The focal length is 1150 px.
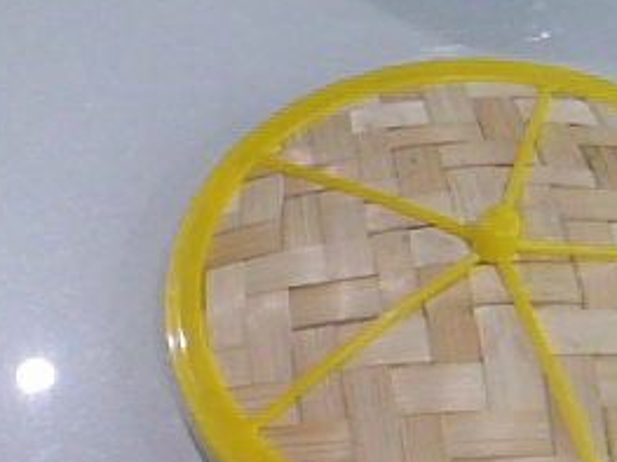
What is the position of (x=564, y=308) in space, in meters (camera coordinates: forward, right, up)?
(0.377, 0.080, -0.025)

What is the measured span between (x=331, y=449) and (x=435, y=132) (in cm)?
13.2

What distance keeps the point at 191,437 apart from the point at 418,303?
8.8 centimetres

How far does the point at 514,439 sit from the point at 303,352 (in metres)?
0.071

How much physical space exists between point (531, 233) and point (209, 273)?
0.356ft

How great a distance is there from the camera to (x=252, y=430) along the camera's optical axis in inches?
14.34

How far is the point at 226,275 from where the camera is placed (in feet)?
1.312

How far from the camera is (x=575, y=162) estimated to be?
0.422 metres

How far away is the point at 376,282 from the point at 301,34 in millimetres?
161

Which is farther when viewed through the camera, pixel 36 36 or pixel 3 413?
pixel 36 36

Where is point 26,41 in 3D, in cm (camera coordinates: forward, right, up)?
(50.3, -12.3, 8.3)

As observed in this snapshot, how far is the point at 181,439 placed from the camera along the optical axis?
38.6 centimetres

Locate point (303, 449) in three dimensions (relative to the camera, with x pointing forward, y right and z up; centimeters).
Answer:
(35.9, -0.1, -6.8)

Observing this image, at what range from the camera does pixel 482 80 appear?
1.509 ft

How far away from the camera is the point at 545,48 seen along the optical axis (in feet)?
1.649

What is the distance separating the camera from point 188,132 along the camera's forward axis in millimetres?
472

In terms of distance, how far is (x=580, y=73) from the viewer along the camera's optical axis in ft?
1.533

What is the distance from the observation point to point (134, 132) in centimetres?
47.2

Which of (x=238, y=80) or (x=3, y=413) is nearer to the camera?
(x=3, y=413)

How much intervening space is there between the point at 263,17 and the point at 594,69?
13.9 cm
